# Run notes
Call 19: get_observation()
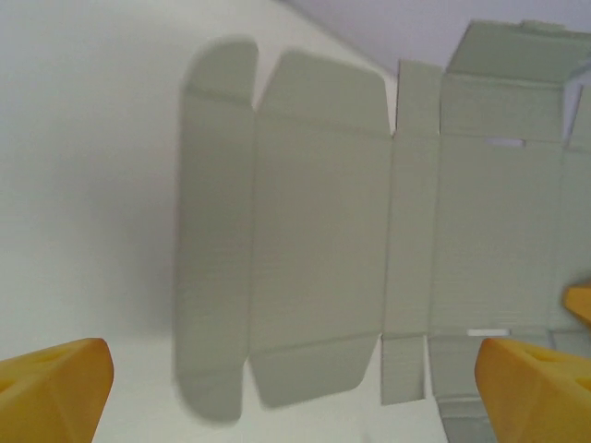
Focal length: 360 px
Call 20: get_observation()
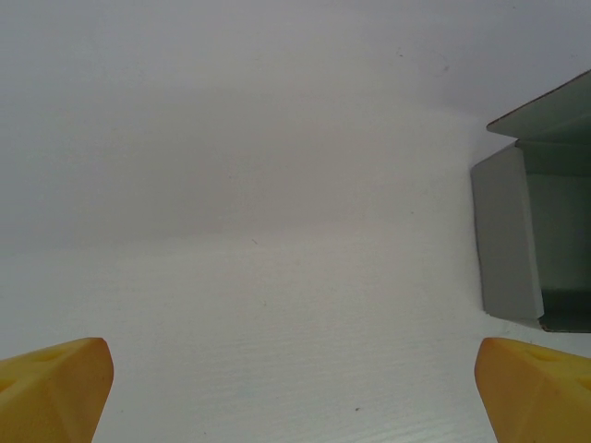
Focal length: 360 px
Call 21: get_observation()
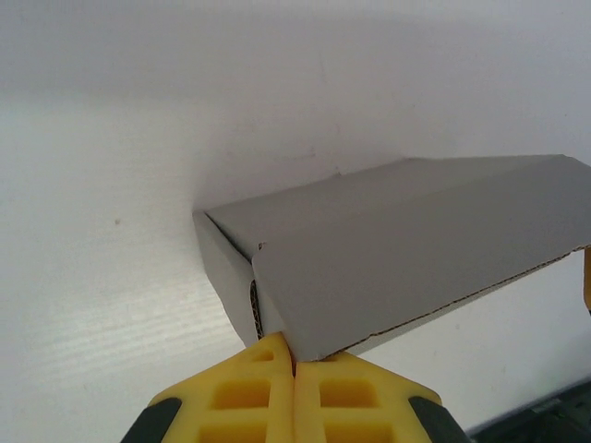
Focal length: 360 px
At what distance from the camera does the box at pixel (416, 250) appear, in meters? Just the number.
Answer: 0.106
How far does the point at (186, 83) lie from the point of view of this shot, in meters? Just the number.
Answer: 0.179
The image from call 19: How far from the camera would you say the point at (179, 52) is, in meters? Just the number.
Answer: 0.353
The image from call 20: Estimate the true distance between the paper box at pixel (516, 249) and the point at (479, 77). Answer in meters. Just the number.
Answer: 0.141
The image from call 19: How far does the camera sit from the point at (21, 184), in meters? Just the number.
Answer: 0.235
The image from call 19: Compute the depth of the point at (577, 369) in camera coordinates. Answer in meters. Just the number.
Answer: 0.073
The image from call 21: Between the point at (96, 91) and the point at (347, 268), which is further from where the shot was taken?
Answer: point at (96, 91)
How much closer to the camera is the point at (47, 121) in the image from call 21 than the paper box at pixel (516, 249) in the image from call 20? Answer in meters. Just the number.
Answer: 0.052
